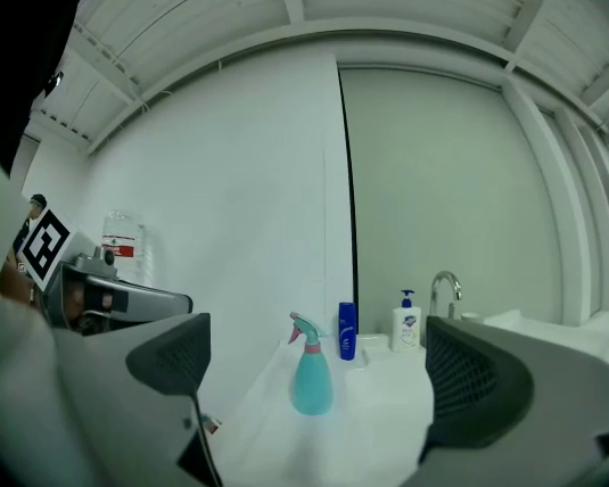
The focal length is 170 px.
Give me the direct distance from the spot at column 385, row 216 to the spot at column 369, row 90. (Unit: cm) A rough figure will do. Write numbers in words.
Ninety-six centimetres
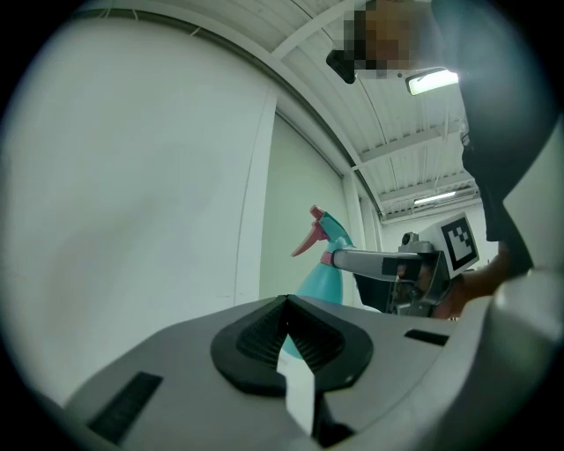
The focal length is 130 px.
Give me the direct distance from the spot at column 181, row 245 to the spot at column 377, row 173. (Unit: cm) A rough figure will do. Write numbers in words.
Three hundred forty-one centimetres
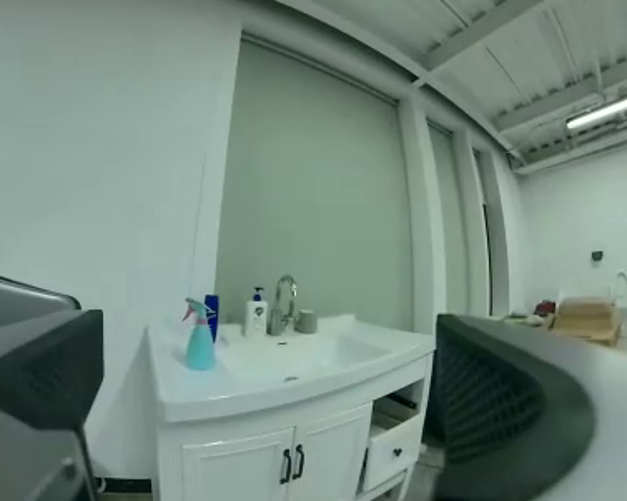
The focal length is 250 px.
Give me the direct distance from the spot at column 145, row 92 to the spot at column 175, row 105. (Unit: cm) A rough figure will do. Write numbers in words.
Fifteen centimetres
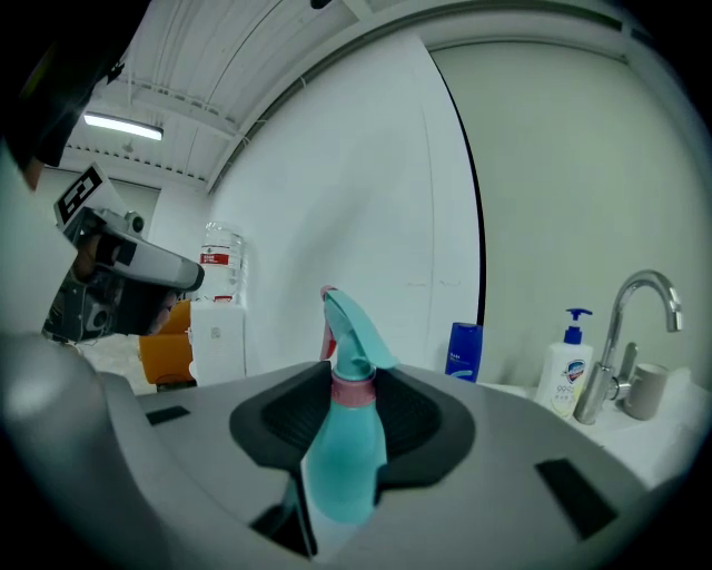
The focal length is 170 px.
Give me the direct distance from the spot at column 352, row 242 to the spot at column 490, row 200. (Unit: cm) A rough figure will do. Write numbers in words.
Forty-four centimetres
